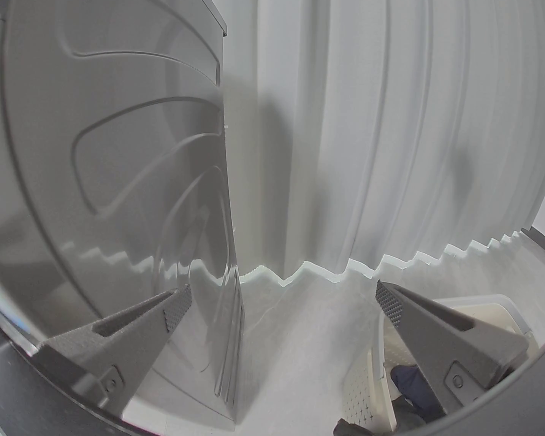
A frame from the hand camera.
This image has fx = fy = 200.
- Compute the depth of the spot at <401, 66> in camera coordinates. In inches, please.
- 17.0 inches
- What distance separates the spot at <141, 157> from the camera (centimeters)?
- 11.9 centimeters
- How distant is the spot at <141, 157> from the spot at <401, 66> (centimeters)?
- 72.5 centimeters
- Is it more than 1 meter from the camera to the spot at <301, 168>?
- no
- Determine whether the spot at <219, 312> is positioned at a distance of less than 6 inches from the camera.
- no
